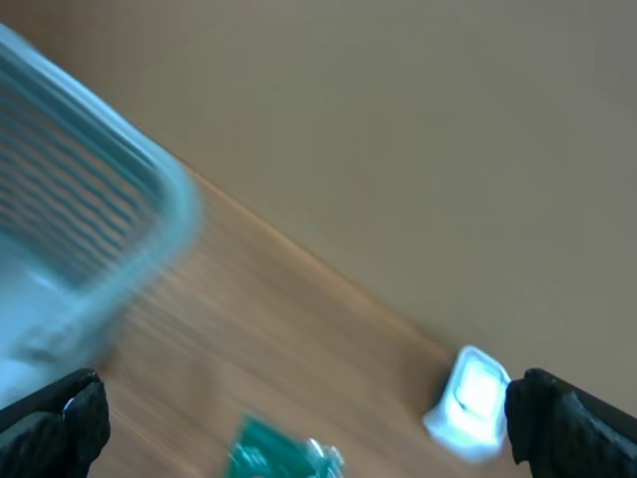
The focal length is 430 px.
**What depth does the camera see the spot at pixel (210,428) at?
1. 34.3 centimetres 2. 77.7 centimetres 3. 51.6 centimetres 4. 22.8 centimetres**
3.

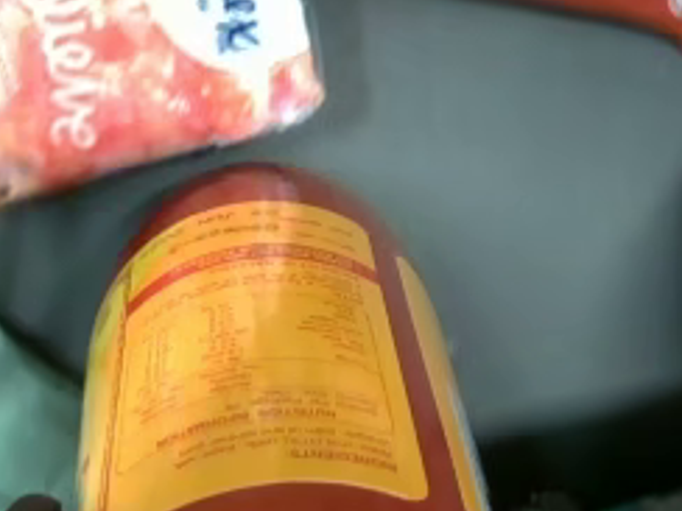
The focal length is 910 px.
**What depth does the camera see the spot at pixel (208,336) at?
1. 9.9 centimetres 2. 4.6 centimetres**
1.

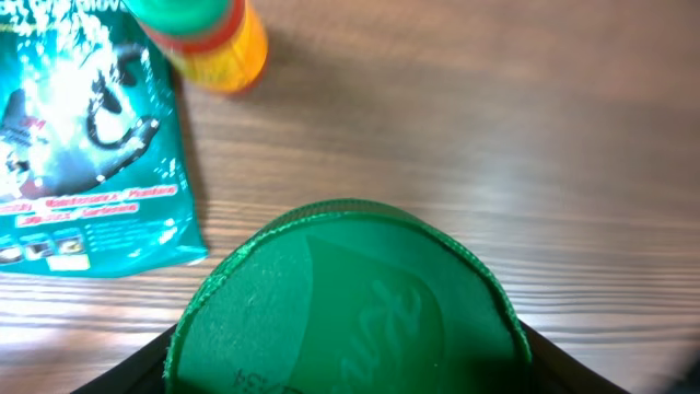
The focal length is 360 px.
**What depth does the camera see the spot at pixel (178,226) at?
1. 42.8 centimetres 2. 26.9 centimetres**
2.

